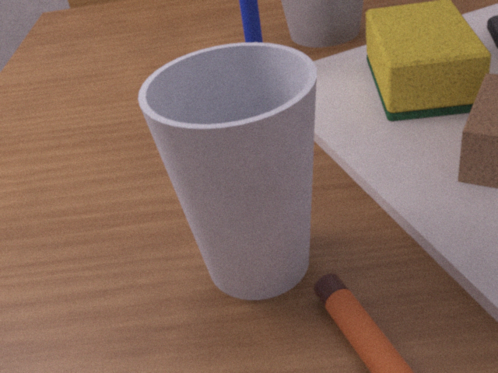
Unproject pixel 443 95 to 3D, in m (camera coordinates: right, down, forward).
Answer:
(0.122, -0.057, 0.366)

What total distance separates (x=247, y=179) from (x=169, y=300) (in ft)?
0.308

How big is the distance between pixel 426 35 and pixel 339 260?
173 mm

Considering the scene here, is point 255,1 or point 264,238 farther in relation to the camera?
point 255,1

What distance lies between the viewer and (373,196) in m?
0.331

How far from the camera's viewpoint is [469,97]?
36.7 cm

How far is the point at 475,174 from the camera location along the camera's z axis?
31.3cm

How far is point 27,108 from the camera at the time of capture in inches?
19.12

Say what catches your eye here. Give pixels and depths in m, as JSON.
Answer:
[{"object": "sponge", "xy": [424, 60], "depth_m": 0.354}]

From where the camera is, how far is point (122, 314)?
0.288 meters

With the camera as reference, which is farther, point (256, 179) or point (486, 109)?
point (486, 109)

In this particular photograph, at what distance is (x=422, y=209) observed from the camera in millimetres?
308

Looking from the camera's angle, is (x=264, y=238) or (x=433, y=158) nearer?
(x=264, y=238)

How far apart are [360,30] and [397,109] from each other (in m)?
0.171

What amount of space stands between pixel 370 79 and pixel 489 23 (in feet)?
0.379

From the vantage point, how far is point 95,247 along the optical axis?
0.332 meters

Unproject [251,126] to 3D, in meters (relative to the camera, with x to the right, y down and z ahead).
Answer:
(0.001, -0.022, 0.214)

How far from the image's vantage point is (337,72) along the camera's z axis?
444mm
